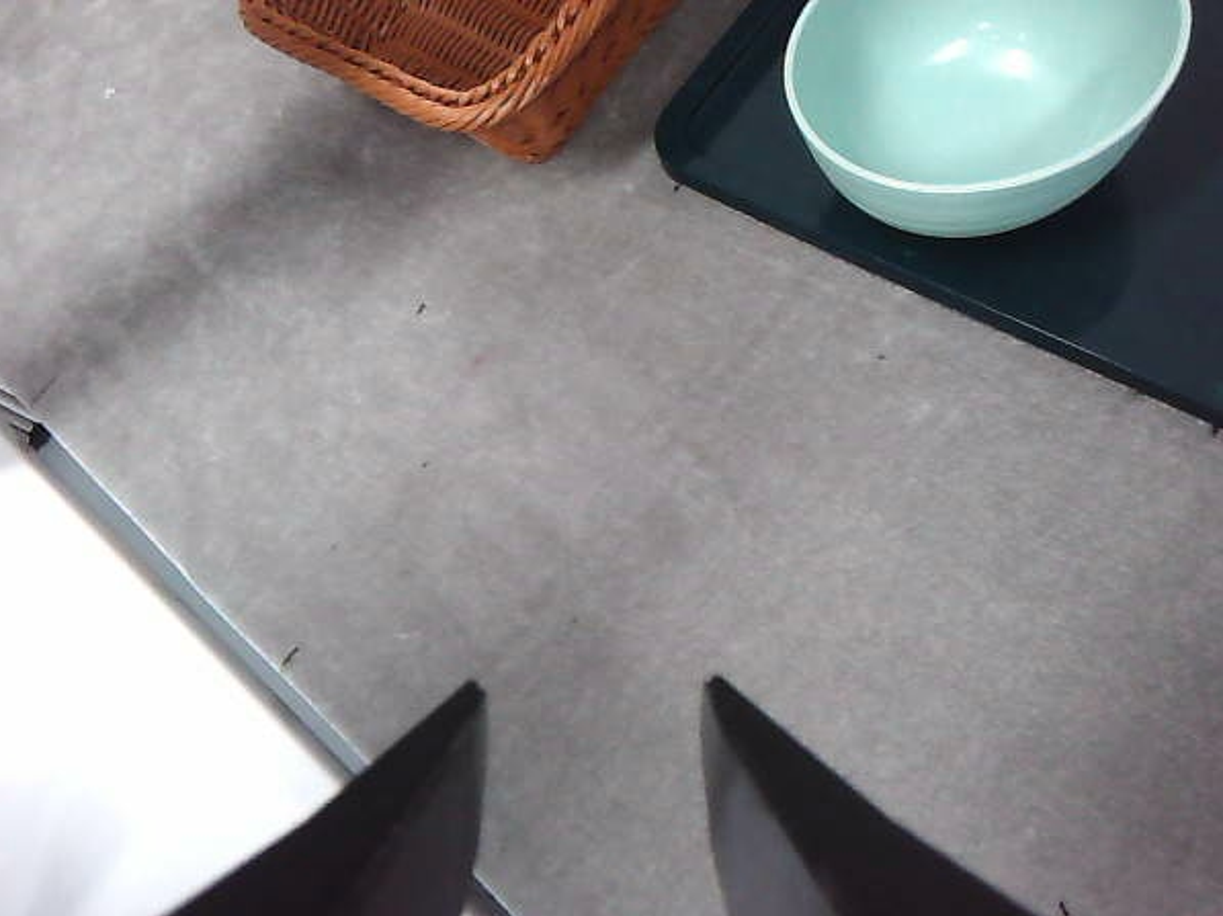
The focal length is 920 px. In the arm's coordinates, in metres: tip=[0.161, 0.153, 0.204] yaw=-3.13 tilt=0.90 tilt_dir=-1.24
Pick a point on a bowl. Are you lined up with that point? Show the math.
Bowl: at (984, 105)
Spot straight below the gripper: (810, 849)
Gap right in the picture ≈ 0.092 m
Gap up in the picture ≈ 0.255 m
Picture right, in the arm's axes = (cos(yaw), sin(yaw)) = (cos(-3.13), sin(-3.13)) = (-1.000, -0.012)
Picture up, in the arm's axes = (-sin(yaw), cos(yaw)) = (0.012, -1.000)
Move = gap right × picture right + gap up × picture up = 0.092 × (-1.000, -0.012) + 0.255 × (0.012, -1.000) = (-0.089, -0.256) m
New position = tip + move = (0.161, 0.153) + (-0.089, -0.256) = (0.072, -0.103) m
Length of the move = √((-0.089)² + (-0.256)²) = 0.271 m
Lined up (within 0.02 m)? 0.271 ≥ 0.02, so no
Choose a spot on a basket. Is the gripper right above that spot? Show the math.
Basket: at (472, 52)
Spot straight below the gripper: (810, 849)
Gap right in the picture ≈ -0.121 m
Gap up in the picture ≈ 0.360 m
Picture right, in the arm's axes = (cos(yaw), sin(yaw)) = (cos(-3.13), sin(-3.13)) = (-1.000, -0.012)
Picture up, in the arm's axes = (-sin(yaw), cos(yaw)) = (0.012, -1.000)
Move = gap right × picture right + gap up × picture up = -0.121 × (-1.000, -0.012) + 0.360 × (0.012, -1.000) = (0.125, -0.359) m
New position = tip + move = (0.161, 0.153) + (0.125, -0.359) = (0.286, -0.206) m
Length of the move = √(0.125² + (-0.359)²) = 0.380 m
Lined up (within 0.02 m)? 0.380 ≥ 0.02, so no
